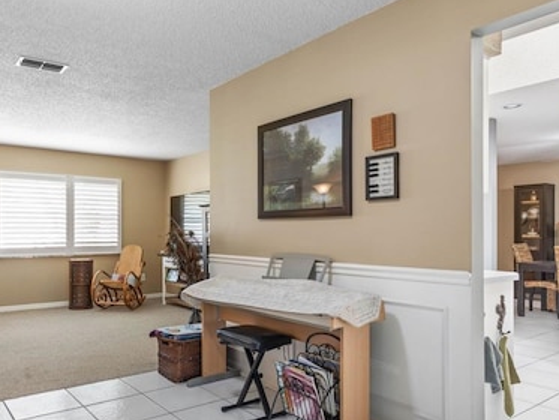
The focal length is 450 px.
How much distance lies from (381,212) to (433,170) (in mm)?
401

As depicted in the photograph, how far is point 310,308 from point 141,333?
336cm

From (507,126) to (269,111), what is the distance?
12.3 feet

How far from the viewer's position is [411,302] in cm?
269

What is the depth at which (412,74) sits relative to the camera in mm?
2740

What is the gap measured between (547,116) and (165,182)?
5.81 metres

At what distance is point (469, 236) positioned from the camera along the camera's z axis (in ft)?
8.07

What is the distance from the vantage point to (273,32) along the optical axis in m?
3.18

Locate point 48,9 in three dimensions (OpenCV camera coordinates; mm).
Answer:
(-1416, -1226, 2657)

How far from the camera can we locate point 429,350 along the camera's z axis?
8.56 feet

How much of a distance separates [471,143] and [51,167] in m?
6.47

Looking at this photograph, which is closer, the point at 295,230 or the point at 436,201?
the point at 436,201

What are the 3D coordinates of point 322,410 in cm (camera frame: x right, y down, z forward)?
(24, 117, 265)

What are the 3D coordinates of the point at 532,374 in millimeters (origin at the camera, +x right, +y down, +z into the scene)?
(2120, 1407, 4150)

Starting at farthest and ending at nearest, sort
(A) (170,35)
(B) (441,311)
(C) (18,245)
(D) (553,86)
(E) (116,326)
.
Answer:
(C) (18,245) → (E) (116,326) → (D) (553,86) → (A) (170,35) → (B) (441,311)

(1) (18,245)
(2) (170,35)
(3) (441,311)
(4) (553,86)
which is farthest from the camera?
(1) (18,245)

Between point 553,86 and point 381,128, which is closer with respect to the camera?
point 381,128

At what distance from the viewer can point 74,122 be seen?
5.28m

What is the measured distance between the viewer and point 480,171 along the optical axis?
8.30ft

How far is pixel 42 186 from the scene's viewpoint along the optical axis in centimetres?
687

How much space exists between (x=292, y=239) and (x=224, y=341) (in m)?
0.92

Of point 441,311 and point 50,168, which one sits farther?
point 50,168

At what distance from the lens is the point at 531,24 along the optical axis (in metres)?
2.99
